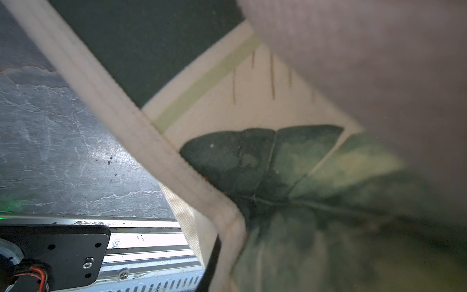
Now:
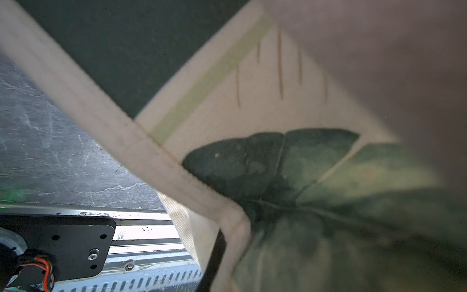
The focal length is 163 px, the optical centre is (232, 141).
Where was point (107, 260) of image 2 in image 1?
[102, 269]
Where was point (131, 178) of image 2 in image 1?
[126, 187]
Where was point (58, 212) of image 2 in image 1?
[54, 222]
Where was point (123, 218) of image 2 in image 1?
[118, 226]
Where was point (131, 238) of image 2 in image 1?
[125, 246]
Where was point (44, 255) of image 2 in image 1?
[40, 264]
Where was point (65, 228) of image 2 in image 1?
[60, 237]
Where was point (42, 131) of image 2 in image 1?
[40, 144]
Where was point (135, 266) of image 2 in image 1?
[129, 274]
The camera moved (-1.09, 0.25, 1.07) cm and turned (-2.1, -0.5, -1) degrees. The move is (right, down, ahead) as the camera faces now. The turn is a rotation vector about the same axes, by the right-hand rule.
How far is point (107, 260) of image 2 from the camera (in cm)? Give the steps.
In image 1: (102, 269)
Lens distortion: small, but non-square pixels can throw off triangulation
Depth ≈ 20.7 cm
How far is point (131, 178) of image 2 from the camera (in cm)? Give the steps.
In image 1: (126, 187)
Lens distortion: small
Without the rotation = (126, 187) rotated by (2.1, 0.5, 1) degrees = (128, 179)
Disparity in x = 128 − 131 = -3 px, too small to triangulate
Depth ≈ 19.3 cm
